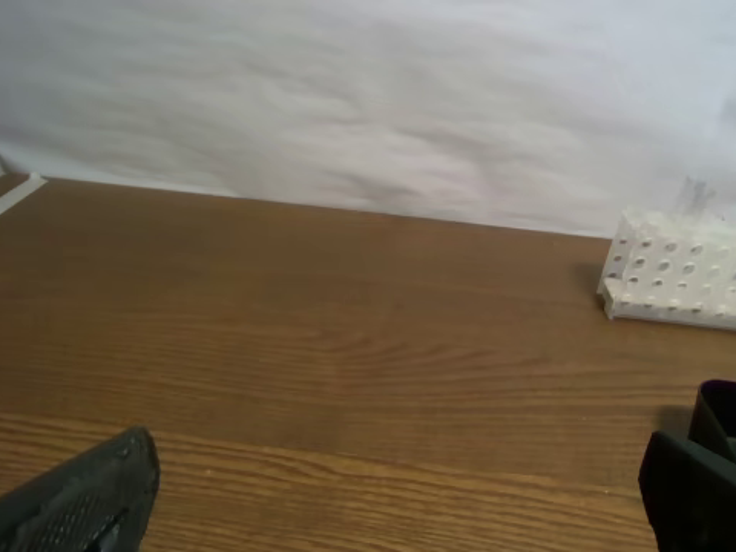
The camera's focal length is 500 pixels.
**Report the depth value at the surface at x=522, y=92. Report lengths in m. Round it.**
0.54

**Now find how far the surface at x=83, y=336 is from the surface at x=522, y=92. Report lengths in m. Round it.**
0.49

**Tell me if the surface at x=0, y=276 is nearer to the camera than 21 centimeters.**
No

